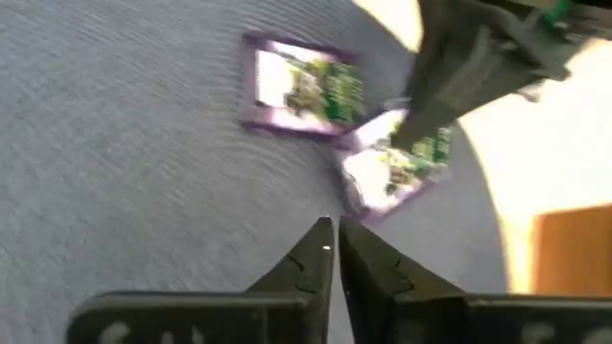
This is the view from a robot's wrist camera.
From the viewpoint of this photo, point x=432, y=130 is 0.169 m away.
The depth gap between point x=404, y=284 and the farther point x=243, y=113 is 0.114 m.
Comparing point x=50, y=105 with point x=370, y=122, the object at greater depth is point x=370, y=122.
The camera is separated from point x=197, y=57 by 0.174 m.
